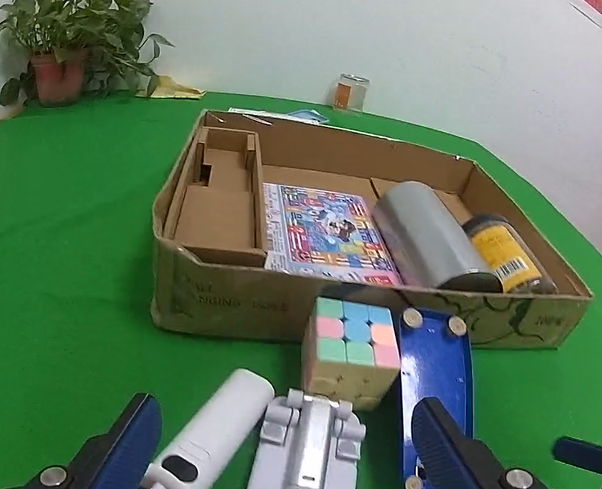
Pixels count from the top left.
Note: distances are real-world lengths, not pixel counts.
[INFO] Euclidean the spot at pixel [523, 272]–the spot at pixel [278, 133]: 36.8 cm
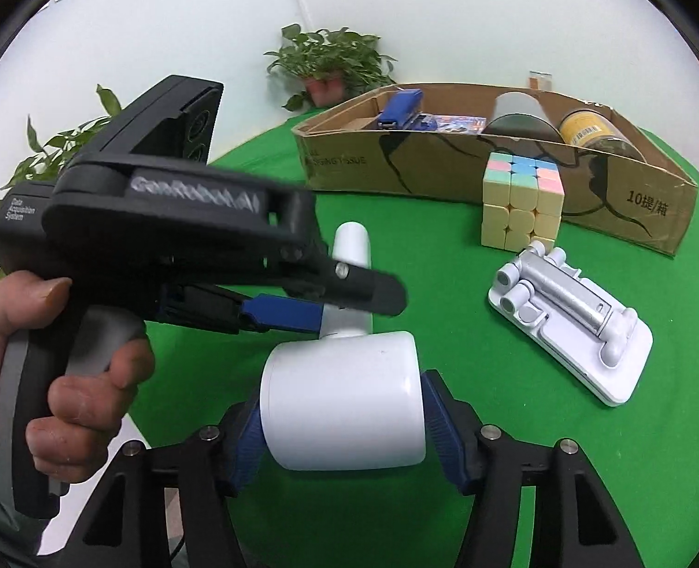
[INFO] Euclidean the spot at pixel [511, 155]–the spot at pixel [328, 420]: 22.5 cm
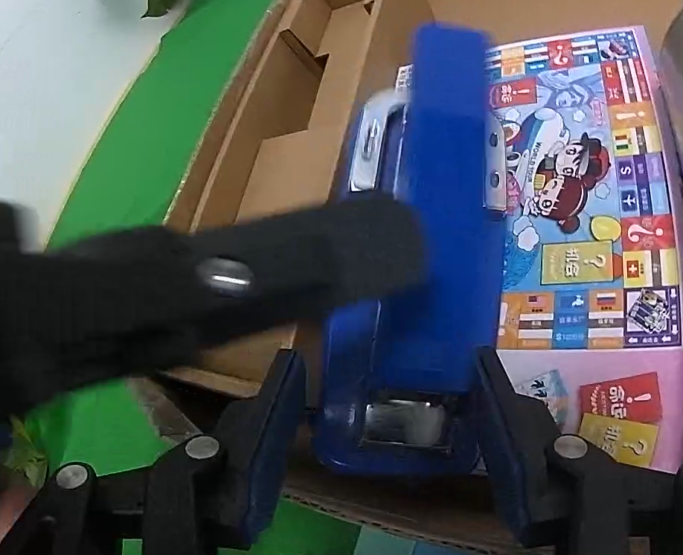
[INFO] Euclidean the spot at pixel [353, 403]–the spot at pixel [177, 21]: 100.1 cm
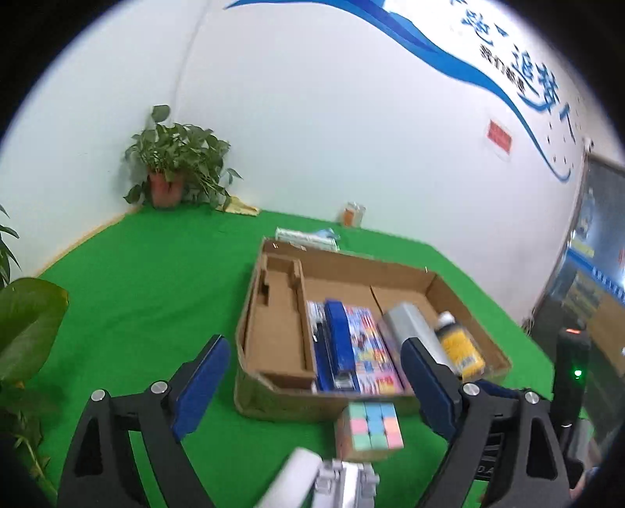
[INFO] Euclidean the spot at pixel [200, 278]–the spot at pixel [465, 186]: 123.1 cm
